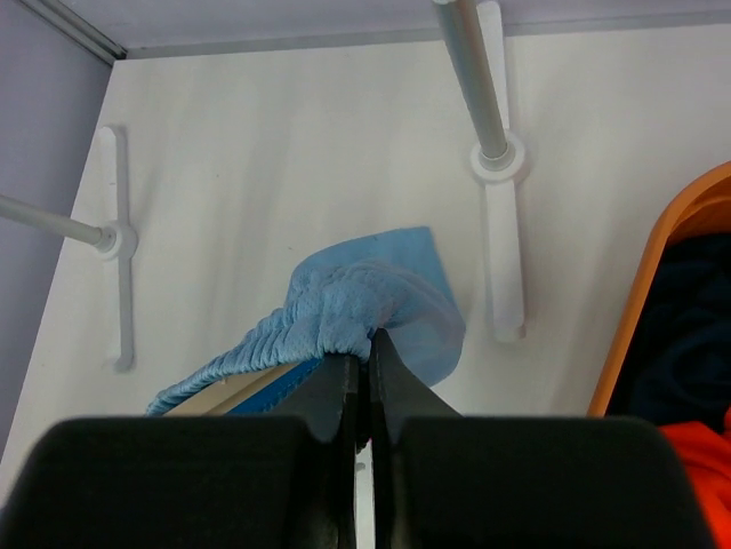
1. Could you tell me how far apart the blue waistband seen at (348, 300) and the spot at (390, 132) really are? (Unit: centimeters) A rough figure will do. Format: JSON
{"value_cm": 44}
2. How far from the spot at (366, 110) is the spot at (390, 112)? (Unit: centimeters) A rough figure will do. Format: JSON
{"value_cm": 3}
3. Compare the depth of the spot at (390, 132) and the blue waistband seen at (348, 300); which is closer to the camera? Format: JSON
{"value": "blue waistband seen at (348, 300)"}
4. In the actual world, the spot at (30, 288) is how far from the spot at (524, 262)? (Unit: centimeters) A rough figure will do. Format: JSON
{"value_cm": 72}
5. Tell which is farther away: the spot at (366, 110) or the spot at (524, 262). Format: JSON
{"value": "spot at (366, 110)"}
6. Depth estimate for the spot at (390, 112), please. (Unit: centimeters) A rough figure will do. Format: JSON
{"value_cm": 54}
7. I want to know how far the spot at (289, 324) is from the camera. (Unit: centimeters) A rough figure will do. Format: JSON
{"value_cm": 14}
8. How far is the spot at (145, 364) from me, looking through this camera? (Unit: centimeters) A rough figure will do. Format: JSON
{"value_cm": 59}
